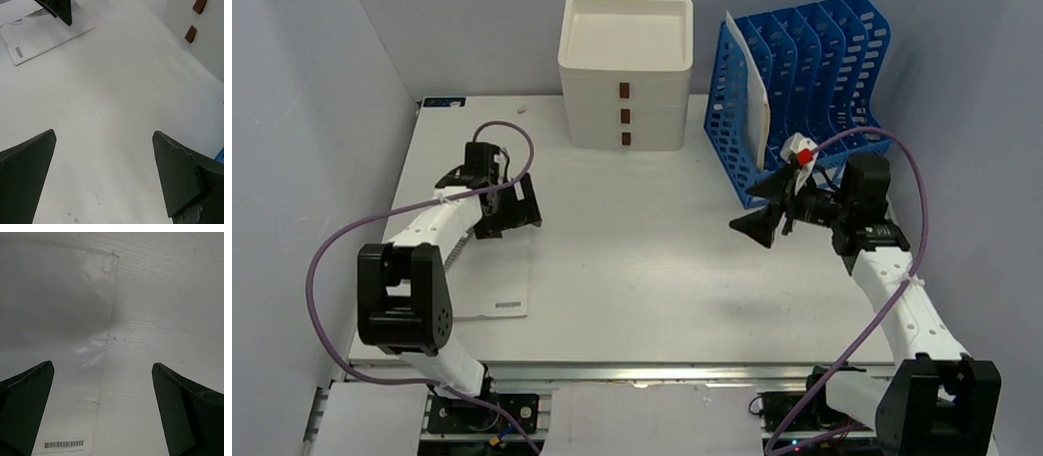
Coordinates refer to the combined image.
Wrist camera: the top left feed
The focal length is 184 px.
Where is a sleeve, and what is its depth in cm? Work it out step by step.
Pixel: (41, 35)
Edge pixels: (6, 46), (82, 11)
Size in the image = √((82 − 6)² + (46 − 11)²) = 84 px
Physical size ≈ 26.1 cm
Distance = focal length × physical size ÷ size in the image = 184 × 26.1 ÷ 84 = 57.2 cm
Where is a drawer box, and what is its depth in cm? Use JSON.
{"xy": [223, 37], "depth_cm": 35.6}
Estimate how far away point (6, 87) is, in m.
0.476
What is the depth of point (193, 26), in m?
0.416
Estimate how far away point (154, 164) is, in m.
0.348
